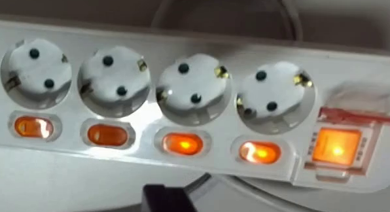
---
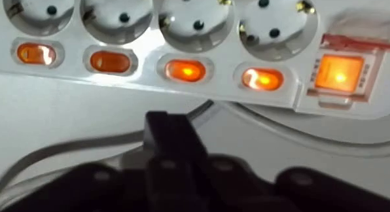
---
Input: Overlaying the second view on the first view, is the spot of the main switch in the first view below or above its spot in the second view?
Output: below
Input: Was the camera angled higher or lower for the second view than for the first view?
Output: lower
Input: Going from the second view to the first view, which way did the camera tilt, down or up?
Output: up
